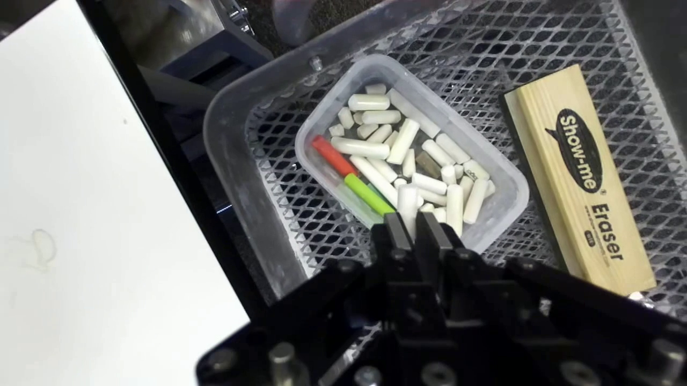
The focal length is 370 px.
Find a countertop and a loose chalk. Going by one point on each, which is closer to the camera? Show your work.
Countertop: at (91, 215), depth ≈ 22.6 cm
Loose chalk: at (369, 102), depth ≈ 25.9 cm
Depths: 22.6 < 25.9
Closer to the camera: countertop
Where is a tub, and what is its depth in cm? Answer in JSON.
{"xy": [508, 188], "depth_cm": 24.6}
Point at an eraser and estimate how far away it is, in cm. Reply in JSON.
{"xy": [585, 188], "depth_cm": 23.3}
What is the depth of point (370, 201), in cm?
26.0
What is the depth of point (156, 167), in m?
0.216
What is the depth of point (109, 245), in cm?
22.7
